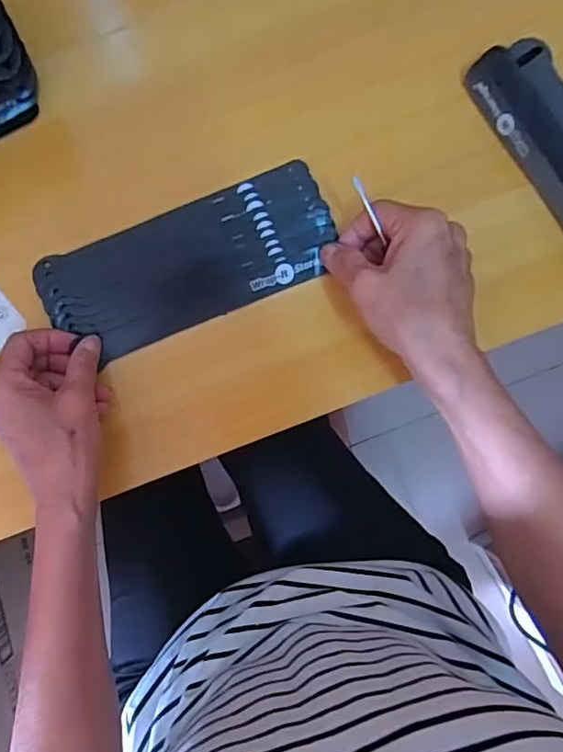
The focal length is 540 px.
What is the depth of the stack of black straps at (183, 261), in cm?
37.3
